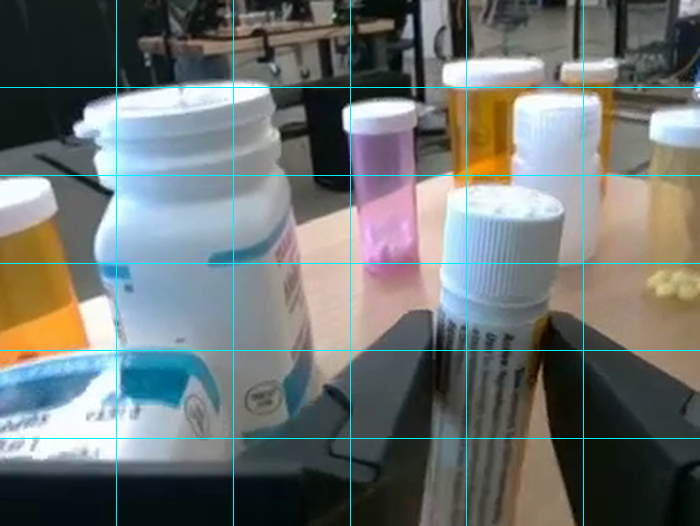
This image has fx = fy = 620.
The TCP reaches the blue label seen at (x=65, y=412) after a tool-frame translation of seven centimetres to the left, one centimetre down and one centimetre back.
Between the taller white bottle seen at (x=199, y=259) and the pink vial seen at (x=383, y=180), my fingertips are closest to the taller white bottle.
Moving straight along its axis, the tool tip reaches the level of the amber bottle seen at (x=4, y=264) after four centimetres.
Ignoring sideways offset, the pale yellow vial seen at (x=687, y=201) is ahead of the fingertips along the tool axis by nine centimetres.
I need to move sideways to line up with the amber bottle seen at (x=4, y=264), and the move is eleven centimetres to the left.
